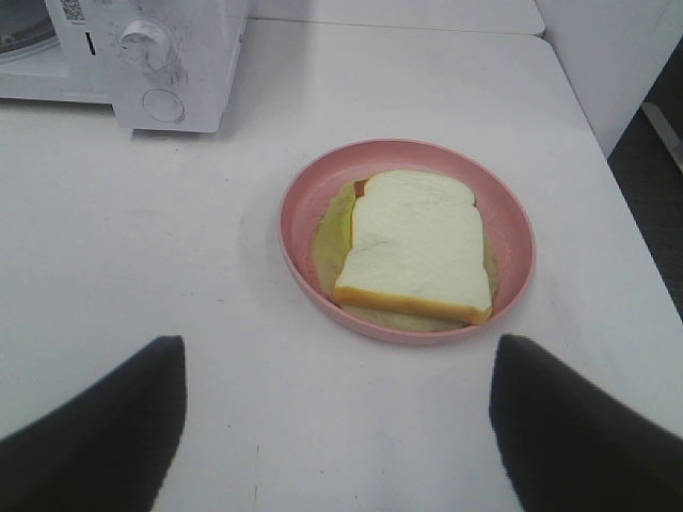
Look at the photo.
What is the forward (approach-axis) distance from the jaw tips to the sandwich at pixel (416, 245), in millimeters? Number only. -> 262
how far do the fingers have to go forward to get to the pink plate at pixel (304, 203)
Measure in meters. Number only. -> 0.34
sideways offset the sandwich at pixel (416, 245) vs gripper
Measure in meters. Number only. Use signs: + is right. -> 0.06
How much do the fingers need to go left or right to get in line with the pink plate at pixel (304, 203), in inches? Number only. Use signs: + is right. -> -1
